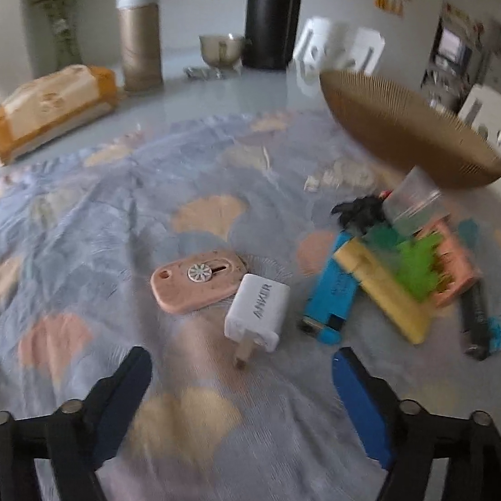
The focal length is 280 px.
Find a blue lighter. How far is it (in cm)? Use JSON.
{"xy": [331, 302], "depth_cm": 14.8}
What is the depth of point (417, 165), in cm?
20.6
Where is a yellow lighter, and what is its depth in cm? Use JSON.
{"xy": [383, 293], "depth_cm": 14.8}
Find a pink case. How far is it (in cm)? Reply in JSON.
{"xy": [195, 282], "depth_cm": 15.3}
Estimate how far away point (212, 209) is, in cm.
20.2
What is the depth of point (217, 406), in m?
0.12
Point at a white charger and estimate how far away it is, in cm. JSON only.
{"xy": [259, 311], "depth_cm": 12.7}
